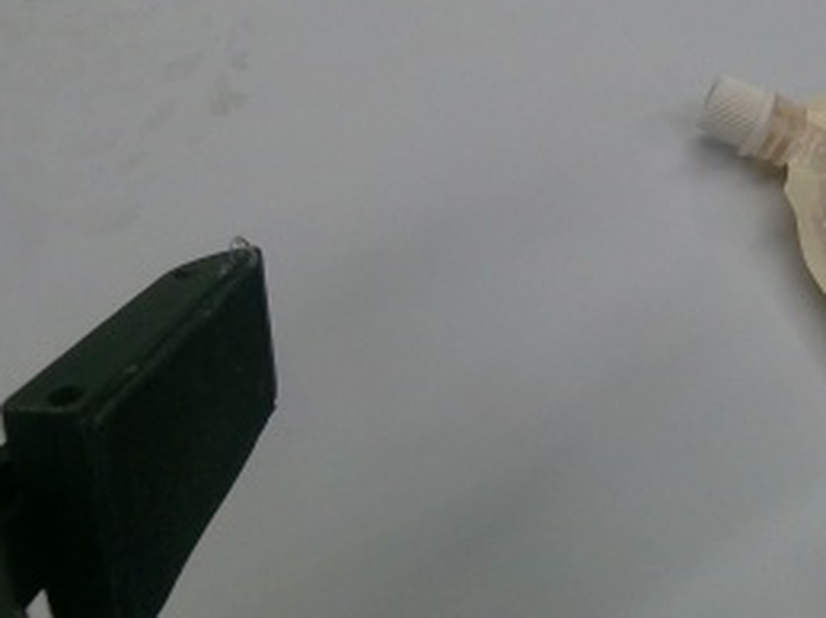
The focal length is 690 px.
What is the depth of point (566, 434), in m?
0.158
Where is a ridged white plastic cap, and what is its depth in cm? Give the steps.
Location: (735, 119)
Edge pixels: (707, 106), (768, 126)
Size in the image = sqrt((768 - 707)^2 + (126 - 106)^2) = 64 px
True size: about 1.7 cm
Distance = focal length * true size / size in the image = 690 * 1.7 / 64 = 18.3 cm
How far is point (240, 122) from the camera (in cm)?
22.8
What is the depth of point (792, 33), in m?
0.245
